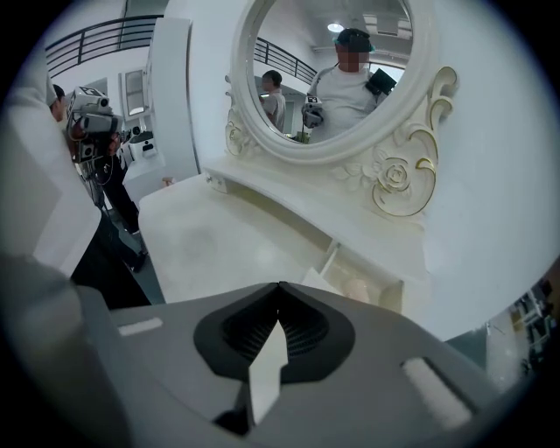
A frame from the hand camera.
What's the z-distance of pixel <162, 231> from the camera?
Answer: about 0.31 m
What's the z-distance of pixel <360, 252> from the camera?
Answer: about 0.19 m
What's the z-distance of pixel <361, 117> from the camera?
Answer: about 0.20 m
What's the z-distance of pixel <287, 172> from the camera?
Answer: about 0.37 m
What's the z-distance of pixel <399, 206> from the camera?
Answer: about 0.21 m
